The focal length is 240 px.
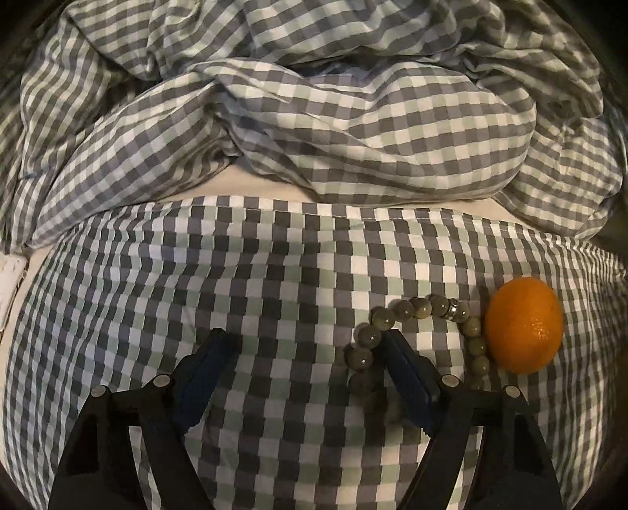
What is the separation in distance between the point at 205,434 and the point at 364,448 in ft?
0.240

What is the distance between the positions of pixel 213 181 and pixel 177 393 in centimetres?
17.5

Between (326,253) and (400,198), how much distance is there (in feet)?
0.214

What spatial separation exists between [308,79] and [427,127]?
85 mm

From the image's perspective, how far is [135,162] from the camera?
12.5cm

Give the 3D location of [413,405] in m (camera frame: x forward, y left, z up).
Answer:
(0.068, -0.037, -0.047)

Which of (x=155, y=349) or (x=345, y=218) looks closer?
(x=155, y=349)

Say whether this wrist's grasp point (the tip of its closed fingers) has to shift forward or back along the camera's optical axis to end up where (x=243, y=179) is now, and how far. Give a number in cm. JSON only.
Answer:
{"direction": "forward", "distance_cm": 5.6}

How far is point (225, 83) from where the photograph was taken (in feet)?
0.342

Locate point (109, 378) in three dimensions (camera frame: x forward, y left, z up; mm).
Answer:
(98, 116, -65)

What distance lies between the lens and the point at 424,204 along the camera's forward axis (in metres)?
0.150

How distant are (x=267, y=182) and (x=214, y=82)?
0.295 feet

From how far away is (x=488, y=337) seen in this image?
0.328ft

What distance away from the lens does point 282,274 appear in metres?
0.130

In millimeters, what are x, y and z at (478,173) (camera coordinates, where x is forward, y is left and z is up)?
(125, -118, 65)

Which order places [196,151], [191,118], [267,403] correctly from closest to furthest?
[267,403] < [191,118] < [196,151]

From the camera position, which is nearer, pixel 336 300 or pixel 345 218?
pixel 336 300

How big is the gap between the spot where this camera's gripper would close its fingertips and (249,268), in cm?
4.7

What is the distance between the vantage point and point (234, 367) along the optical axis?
0.106 m

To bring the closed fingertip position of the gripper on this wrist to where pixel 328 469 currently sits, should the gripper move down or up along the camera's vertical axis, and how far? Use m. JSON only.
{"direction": "down", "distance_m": 0.053}

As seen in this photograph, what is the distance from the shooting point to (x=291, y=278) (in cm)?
12.9

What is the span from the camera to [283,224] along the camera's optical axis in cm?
14.7

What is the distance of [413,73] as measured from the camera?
10.9cm

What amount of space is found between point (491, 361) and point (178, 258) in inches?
7.86

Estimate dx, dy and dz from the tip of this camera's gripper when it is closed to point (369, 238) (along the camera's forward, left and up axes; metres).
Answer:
(0.009, -0.038, 0.053)

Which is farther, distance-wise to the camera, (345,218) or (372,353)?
(345,218)

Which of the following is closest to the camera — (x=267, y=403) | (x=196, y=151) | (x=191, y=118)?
(x=267, y=403)
